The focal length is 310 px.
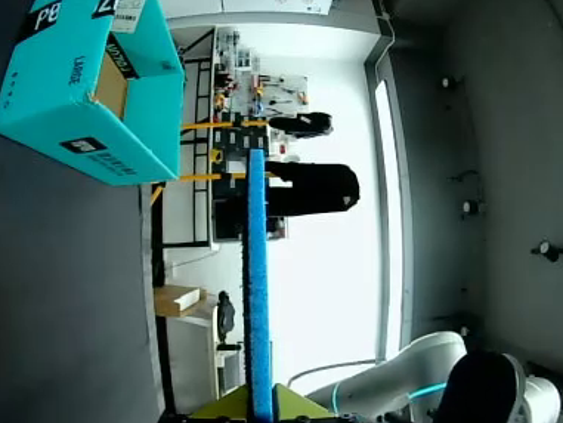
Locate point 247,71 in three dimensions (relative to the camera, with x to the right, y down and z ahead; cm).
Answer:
(-36.9, -164.2, 337.3)

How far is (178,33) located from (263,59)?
1.071 meters

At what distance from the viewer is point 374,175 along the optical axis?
3.416 m

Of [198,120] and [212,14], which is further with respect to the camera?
[198,120]

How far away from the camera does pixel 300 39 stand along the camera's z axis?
10.532 feet

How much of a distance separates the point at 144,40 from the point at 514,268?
2959 mm

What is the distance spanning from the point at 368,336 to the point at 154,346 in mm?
2830

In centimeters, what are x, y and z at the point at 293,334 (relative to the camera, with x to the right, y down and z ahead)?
(13.0, 126.6, 304.4)

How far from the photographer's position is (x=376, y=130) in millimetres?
3515

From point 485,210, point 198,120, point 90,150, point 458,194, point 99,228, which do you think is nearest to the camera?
point 90,150

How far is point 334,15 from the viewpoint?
118.64 inches

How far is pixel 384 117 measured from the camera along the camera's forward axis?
3.197m

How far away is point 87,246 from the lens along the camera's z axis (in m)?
0.506

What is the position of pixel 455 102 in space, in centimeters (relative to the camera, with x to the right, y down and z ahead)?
(202.3, -135.5, 311.1)

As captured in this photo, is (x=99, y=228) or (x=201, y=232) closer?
(x=99, y=228)

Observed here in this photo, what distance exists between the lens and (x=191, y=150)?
3.235 metres

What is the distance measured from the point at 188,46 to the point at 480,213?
11.936 feet

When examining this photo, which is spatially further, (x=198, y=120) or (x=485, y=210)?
(x=198, y=120)

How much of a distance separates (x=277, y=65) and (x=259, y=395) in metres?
3.873

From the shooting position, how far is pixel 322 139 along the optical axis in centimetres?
340.0

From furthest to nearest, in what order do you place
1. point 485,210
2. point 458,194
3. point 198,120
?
1. point 198,120
2. point 458,194
3. point 485,210

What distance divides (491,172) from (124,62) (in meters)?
3.091

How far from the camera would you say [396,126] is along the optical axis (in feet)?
10.103
